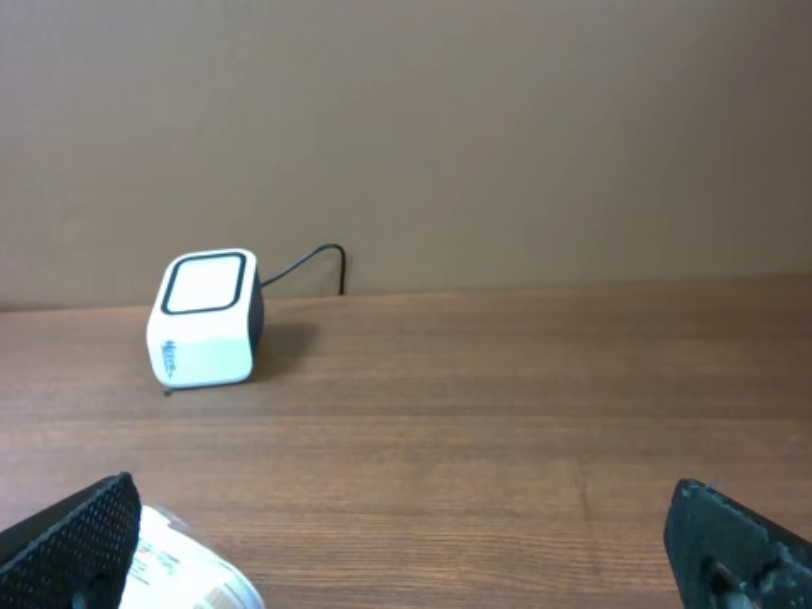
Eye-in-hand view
If the hand keeps moving straight where it points, how far until the fingertips are level with the white barcode scanner at (207, 322)?
A: 35.0 cm
B: 72.6 cm

A

The white barcode scanner at (207, 322), left or right of the fingertips, and how much?
A: 17.1 cm left
B: 17.1 cm right

A

